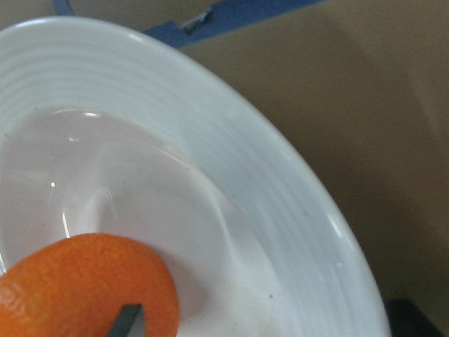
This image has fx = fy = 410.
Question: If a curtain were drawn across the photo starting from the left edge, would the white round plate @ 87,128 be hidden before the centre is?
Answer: yes

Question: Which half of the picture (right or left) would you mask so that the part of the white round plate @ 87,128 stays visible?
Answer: right

